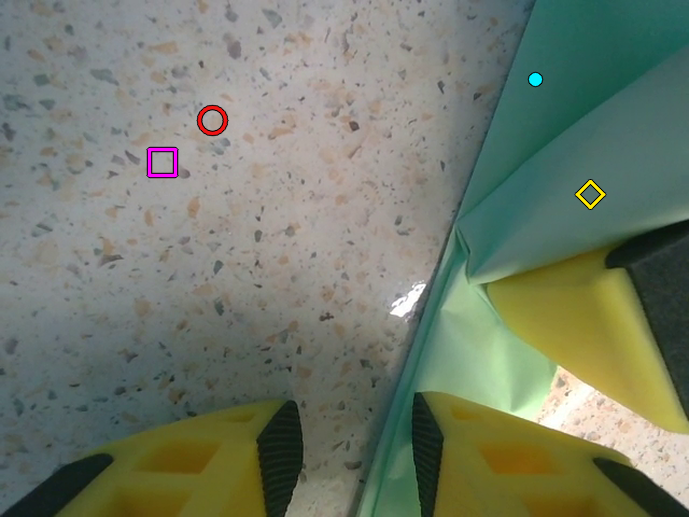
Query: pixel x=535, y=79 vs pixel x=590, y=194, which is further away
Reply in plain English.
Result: Farther: pixel x=535, y=79
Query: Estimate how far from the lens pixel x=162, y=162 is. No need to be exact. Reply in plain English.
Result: Close to 8 centimeters.
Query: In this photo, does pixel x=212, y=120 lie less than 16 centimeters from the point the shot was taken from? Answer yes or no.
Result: Yes
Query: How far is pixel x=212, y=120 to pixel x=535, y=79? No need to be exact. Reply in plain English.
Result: Just about 7 centimeters.
